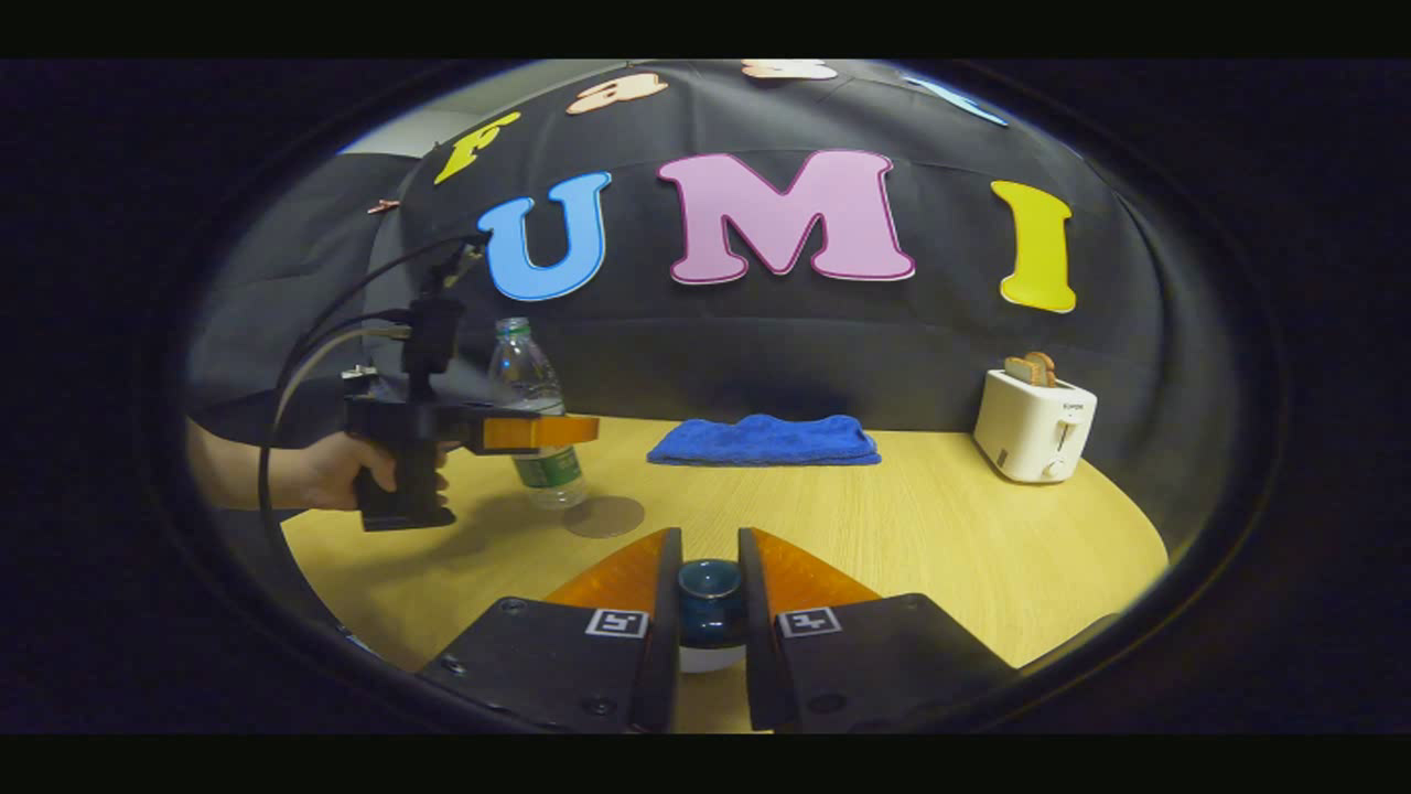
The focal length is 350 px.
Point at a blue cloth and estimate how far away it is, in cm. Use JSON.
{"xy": [756, 442], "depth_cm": 56.4}
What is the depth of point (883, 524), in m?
0.347
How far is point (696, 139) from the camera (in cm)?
45.6
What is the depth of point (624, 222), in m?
0.535
